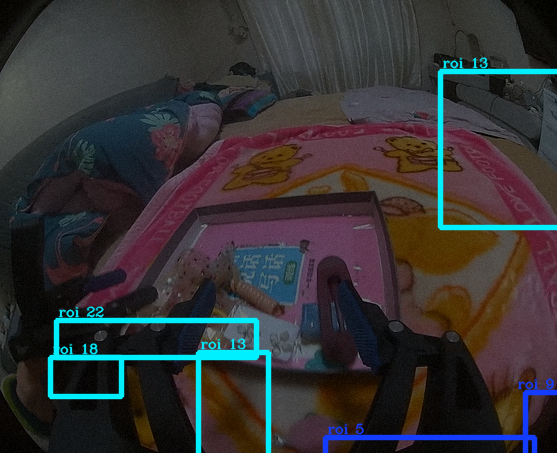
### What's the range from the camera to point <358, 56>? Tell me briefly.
1737 mm.

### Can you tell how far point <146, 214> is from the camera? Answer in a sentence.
The camera is 466 mm from point <146, 214>.

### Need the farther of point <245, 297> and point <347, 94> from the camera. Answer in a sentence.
It's point <347, 94>.

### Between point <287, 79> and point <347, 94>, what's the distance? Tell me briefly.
Looks like 1419 mm.

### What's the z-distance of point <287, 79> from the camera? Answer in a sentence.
It's about 2166 mm away.

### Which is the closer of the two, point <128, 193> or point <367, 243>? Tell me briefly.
Point <367, 243>, I think.

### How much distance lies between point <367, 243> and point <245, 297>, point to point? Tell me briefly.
About 162 mm.

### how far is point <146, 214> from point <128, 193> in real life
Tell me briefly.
Around 132 mm, point to point.

